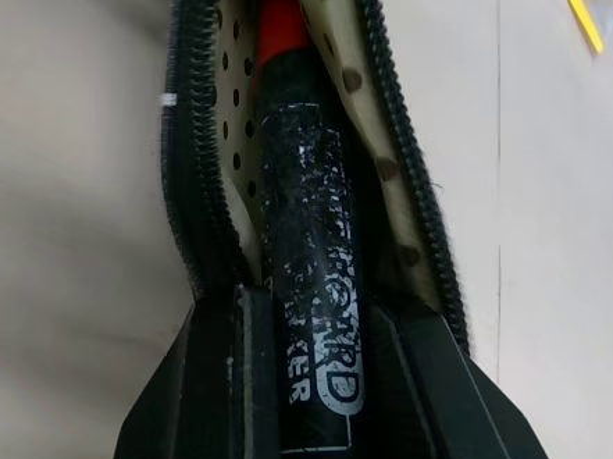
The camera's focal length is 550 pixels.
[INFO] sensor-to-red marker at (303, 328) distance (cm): 7.9
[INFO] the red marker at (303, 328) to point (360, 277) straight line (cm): 1.3
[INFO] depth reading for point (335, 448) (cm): 7.2
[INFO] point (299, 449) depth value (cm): 7.2
